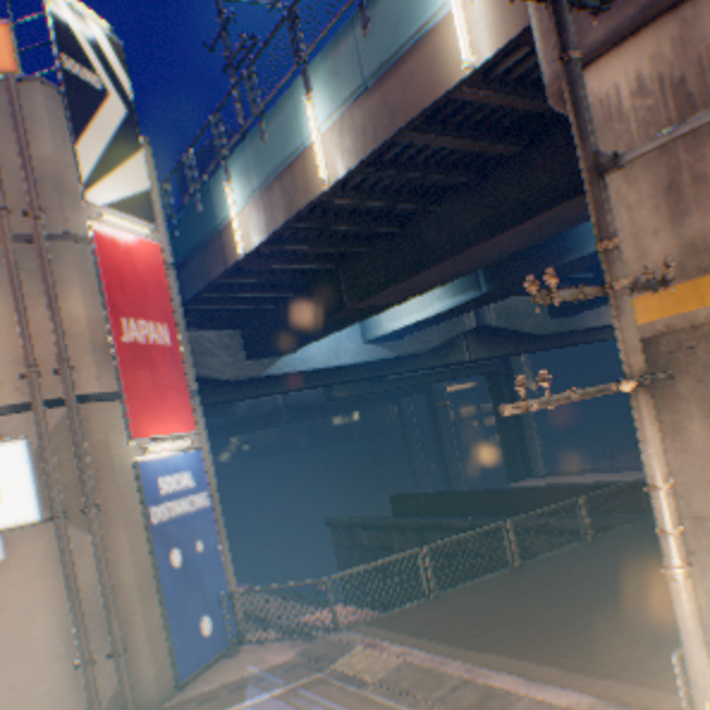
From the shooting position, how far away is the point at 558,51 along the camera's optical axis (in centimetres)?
728

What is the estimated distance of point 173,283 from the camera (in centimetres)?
1799

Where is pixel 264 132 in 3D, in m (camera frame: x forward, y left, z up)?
(18.66, 2.07, 5.23)

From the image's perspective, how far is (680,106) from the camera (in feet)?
26.7

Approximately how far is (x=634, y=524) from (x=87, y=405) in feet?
46.4

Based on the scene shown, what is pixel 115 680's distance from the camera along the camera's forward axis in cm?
1356

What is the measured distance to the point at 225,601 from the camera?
1675 cm

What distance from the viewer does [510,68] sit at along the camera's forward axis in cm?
1269

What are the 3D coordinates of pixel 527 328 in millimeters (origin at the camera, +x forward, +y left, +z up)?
(38167, -8820, 1276)

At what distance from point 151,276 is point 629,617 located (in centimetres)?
1180

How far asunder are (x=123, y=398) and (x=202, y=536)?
359 centimetres

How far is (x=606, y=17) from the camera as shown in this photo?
8.75 meters

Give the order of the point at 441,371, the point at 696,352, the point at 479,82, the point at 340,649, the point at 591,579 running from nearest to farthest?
the point at 696,352, the point at 479,82, the point at 340,649, the point at 591,579, the point at 441,371

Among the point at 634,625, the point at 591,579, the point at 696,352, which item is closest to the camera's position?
the point at 696,352

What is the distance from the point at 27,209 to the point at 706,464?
12.1 metres

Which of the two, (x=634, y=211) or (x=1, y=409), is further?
(x=1, y=409)

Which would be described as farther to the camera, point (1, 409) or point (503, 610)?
point (503, 610)

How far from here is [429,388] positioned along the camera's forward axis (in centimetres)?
7799

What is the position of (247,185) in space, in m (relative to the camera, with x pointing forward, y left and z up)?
(19.97, 2.64, 4.27)

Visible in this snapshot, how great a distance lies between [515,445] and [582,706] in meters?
49.1

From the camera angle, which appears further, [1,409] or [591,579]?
[591,579]

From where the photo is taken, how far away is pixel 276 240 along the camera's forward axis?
813 inches

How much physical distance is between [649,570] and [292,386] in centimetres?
2020
